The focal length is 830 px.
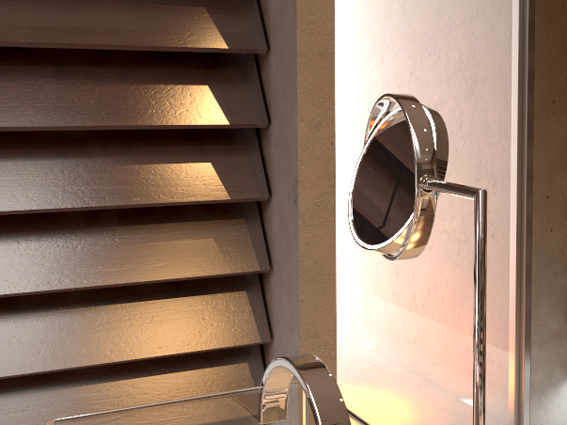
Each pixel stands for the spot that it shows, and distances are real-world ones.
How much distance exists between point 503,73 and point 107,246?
1513 millimetres

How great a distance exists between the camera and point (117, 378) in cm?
215

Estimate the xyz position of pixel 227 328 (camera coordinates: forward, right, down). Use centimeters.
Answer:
(219, -14, 30)

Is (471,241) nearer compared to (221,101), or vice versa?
(221,101)

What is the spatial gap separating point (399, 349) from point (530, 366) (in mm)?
543

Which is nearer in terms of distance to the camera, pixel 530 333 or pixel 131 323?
pixel 131 323

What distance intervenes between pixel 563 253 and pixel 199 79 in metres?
1.56

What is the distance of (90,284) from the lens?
2027mm

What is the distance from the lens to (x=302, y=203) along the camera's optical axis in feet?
6.63

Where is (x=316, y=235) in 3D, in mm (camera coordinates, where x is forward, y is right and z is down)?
(2043, 81, 56)

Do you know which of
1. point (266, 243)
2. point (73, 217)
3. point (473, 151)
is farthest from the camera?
point (473, 151)

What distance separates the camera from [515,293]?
294 centimetres

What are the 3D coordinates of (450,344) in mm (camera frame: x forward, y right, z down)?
(2860, 577, 455)

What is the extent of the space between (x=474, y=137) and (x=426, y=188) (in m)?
2.07

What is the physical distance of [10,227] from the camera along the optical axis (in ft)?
6.63

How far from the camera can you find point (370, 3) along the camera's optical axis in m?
2.61

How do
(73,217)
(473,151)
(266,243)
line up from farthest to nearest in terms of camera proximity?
(473,151)
(266,243)
(73,217)

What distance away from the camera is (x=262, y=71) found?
7.20 feet

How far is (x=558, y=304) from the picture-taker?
298 cm

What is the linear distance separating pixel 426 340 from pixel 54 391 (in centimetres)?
127

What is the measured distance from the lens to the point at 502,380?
117 inches

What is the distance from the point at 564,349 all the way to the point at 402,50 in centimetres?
126

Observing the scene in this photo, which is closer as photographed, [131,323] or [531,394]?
[131,323]
